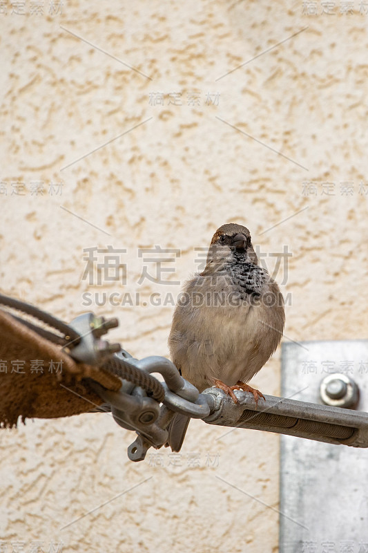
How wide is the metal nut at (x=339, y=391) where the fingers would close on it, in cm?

2.6 centimetres

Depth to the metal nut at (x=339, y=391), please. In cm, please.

64.6 centimetres

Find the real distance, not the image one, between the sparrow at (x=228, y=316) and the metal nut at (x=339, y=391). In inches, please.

3.3 inches

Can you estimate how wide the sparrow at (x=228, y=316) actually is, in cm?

7.2 centimetres

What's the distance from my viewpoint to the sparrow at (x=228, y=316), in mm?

659 millimetres

